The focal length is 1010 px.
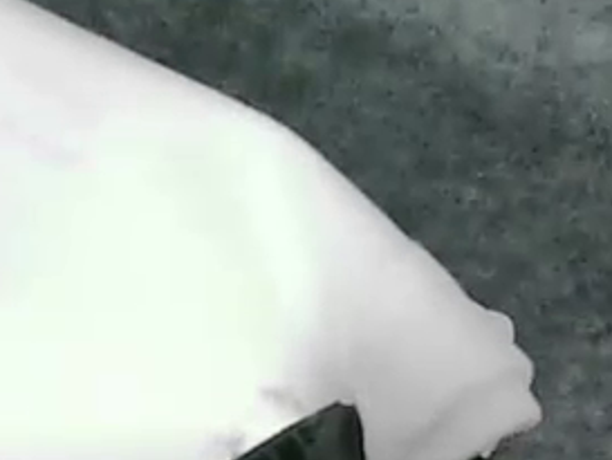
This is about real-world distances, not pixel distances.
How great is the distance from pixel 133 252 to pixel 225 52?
35 millimetres

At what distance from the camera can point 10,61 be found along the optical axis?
0.14 metres

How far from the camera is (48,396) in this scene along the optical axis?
15.1cm

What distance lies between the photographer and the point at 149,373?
0.492 feet

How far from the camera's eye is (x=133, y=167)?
14.5cm

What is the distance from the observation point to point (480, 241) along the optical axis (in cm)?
16.2

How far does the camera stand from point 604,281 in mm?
162

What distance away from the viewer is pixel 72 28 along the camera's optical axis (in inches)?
5.70

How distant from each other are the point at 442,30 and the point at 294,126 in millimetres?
28

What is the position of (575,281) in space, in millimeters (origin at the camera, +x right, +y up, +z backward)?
(44, -8, -162)

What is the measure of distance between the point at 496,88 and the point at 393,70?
17 millimetres

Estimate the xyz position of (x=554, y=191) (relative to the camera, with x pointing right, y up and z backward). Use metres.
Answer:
(0.040, 0.006, -0.160)

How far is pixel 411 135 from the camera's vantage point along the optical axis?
160 mm

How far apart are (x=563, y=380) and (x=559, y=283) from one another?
0.02 metres

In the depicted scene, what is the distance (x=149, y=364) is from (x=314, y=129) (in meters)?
0.04

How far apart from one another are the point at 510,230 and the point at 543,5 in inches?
1.41

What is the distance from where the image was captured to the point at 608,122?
0.16m

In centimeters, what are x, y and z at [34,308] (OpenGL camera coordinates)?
(-3.8, -1.1, -14.9)
